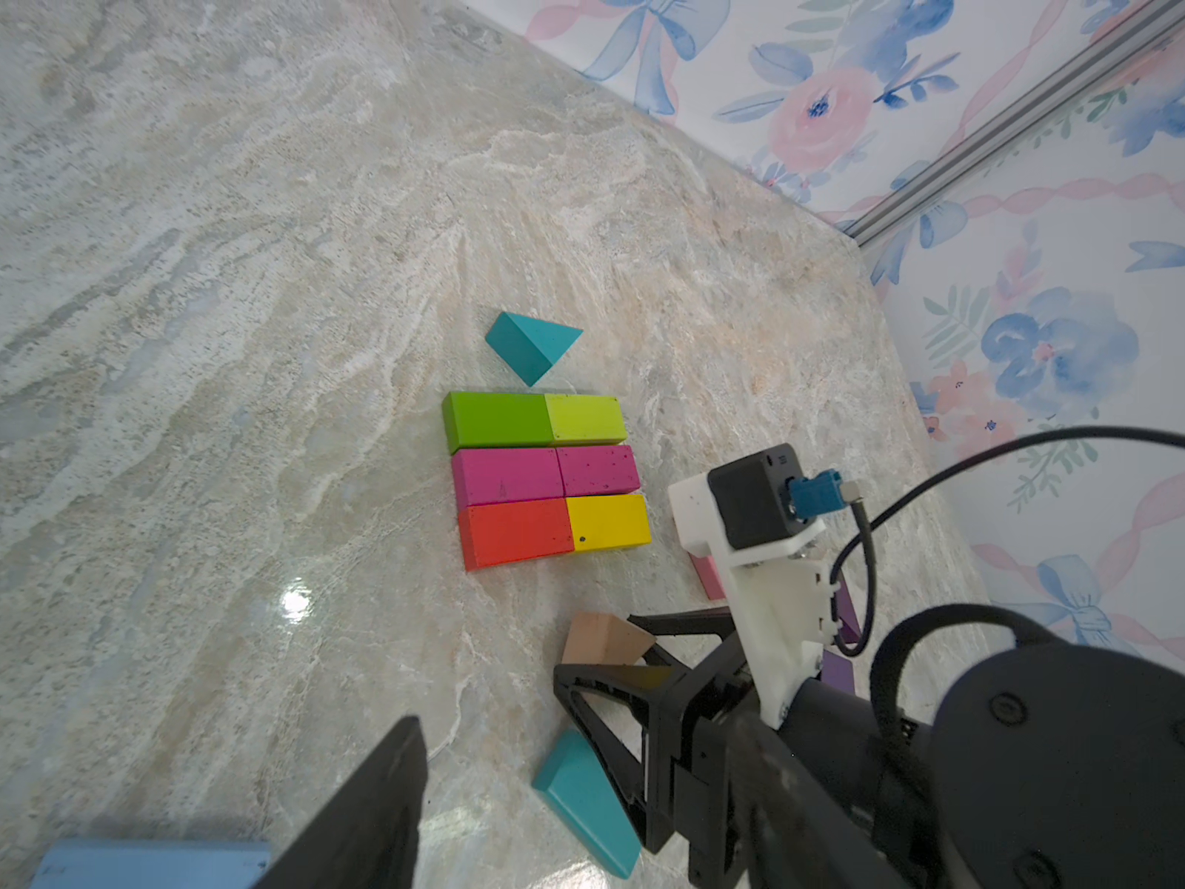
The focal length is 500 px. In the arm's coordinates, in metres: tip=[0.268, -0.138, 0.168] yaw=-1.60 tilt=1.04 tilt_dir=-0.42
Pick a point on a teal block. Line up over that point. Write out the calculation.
Teal block: pixel (530, 344)
Going straight down, the gripper lands at: (380, 722)
Gap right in the image ≈ 0.047 m
Gap up in the image ≈ 0.187 m
Image right, in the arm's axes = (cos(yaw), sin(yaw)) = (cos(-1.60), sin(-1.60)) = (-0.029, -1.000)
Image up, in the arm's axes = (-sin(yaw), cos(yaw)) = (1.000, -0.029)
Move = gap right × image right + gap up × image up = 0.047 × (-0.029, -1.000) + 0.187 × (1.000, -0.029) = (0.186, -0.052) m
Target = tip + move = (0.268, -0.138) + (0.186, -0.052) = (0.454, -0.190) m
Distance to move = √(0.186² + (-0.052)²) = 0.193 m
Already lined up (within 0.02 m)? 0.193 ≥ 0.02, so no
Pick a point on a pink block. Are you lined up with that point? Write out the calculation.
Pink block: pixel (496, 473)
Going straight down, the gripper lands at: (380, 722)
Gap right in the image ≈ 0.037 m
Gap up in the image ≈ 0.111 m
Image right, in the arm's axes = (cos(yaw), sin(yaw)) = (cos(-1.60), sin(-1.60)) = (-0.029, -1.000)
Image up, in the arm's axes = (-sin(yaw), cos(yaw)) = (1.000, -0.029)
Move = gap right × image right + gap up × image up = 0.037 × (-0.029, -1.000) + 0.111 × (1.000, -0.029) = (0.110, -0.040) m
Target = tip + move = (0.268, -0.138) + (0.110, -0.040) = (0.378, -0.178) m
Distance to move = √(0.110² + (-0.040)²) = 0.117 m
Lined up (within 0.02 m)? 0.117 ≥ 0.02, so no
